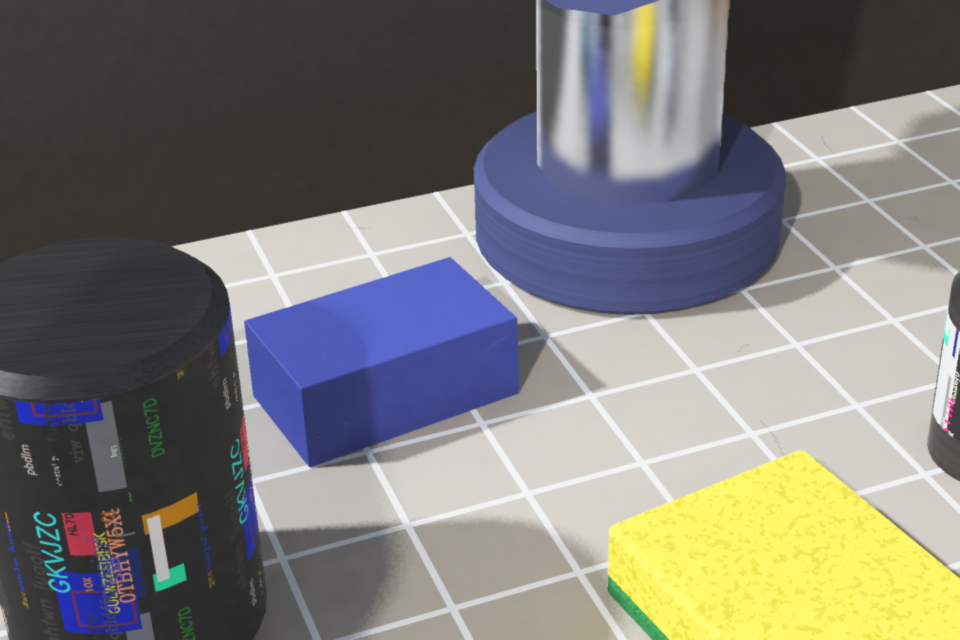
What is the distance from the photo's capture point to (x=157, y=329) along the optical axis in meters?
0.41

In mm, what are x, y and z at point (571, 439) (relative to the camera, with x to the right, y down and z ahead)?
(30, 40, 549)

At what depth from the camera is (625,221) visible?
599 millimetres

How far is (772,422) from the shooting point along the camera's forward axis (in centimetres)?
55.4

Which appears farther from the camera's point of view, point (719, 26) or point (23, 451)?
point (719, 26)

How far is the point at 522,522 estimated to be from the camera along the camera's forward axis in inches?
20.22

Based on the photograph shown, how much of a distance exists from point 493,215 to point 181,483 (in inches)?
9.10

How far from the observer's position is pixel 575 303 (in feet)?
2.00

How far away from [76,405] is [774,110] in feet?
1.81

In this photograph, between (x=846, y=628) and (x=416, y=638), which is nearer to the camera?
(x=846, y=628)

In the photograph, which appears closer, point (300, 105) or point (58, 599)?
point (58, 599)

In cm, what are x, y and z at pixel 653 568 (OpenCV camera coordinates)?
(4.8, 6.9, 45.7)

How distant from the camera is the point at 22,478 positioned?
16.06 inches

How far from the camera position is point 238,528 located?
1.462ft

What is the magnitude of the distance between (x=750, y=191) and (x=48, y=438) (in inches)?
12.14

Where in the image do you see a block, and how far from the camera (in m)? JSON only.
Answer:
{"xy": [382, 359], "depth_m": 0.534}

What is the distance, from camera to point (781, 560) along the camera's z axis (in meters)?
0.46
